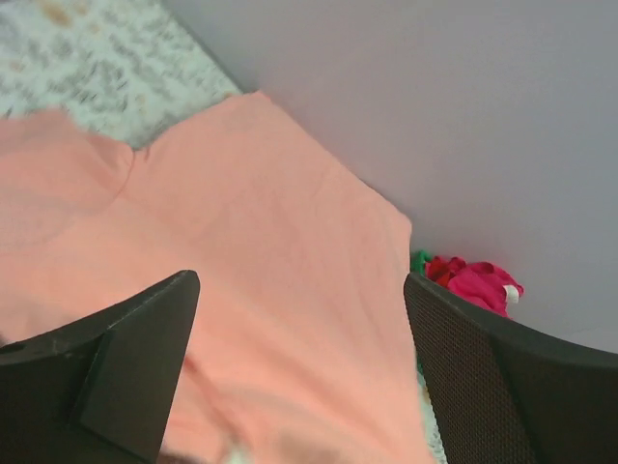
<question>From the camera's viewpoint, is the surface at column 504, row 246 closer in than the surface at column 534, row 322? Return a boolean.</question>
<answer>true</answer>
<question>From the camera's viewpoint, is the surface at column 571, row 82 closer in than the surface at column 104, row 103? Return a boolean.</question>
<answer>false</answer>
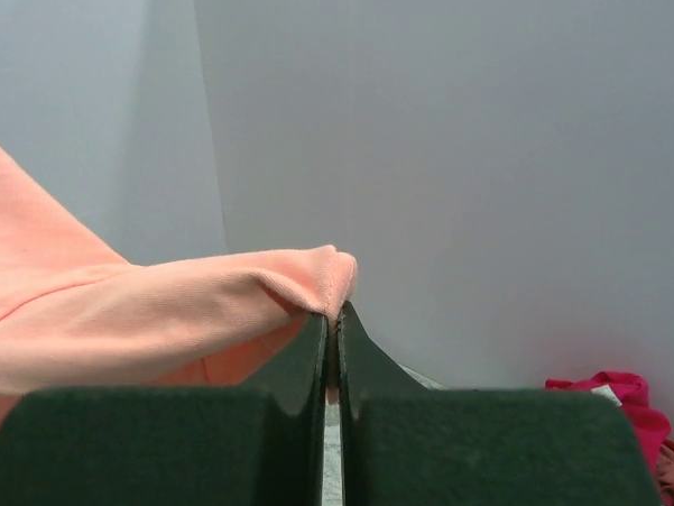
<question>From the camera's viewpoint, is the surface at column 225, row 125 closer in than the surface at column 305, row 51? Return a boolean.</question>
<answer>false</answer>
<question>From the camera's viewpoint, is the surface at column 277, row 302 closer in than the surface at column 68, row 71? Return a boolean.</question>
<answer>true</answer>
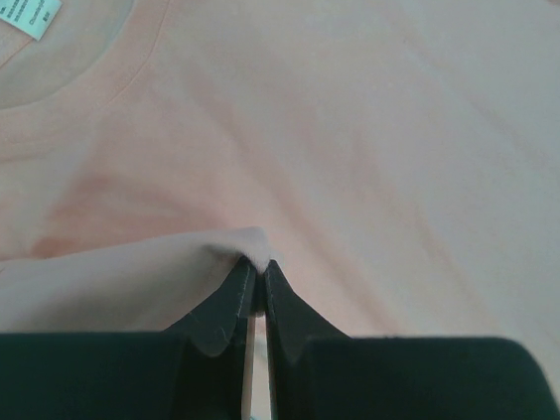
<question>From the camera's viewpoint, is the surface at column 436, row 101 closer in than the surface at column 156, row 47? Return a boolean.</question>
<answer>false</answer>
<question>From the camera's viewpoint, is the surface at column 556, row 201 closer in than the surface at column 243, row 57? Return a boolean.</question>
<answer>false</answer>
